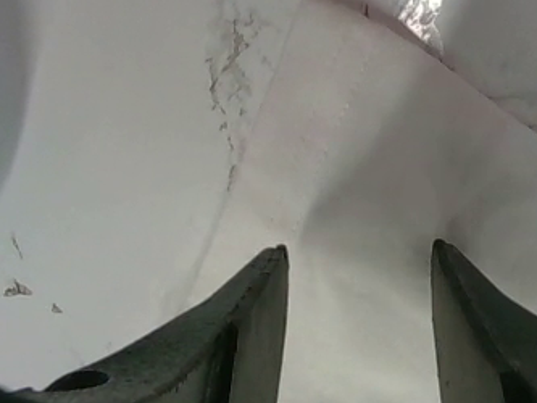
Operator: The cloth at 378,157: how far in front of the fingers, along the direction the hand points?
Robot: Roughly 19 mm.
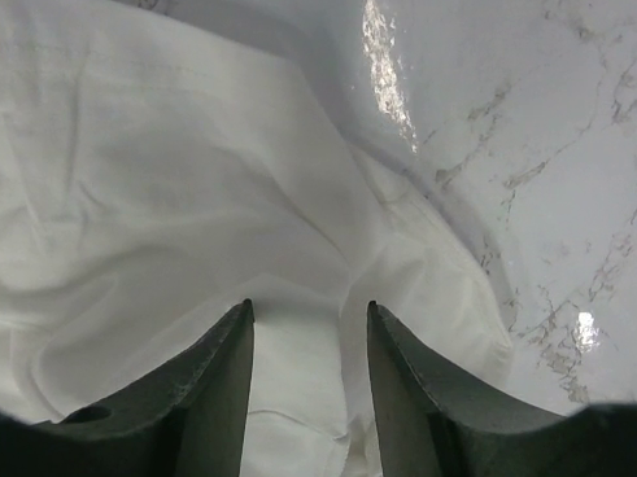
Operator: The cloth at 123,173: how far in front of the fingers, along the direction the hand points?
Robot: Roughly 38 mm.
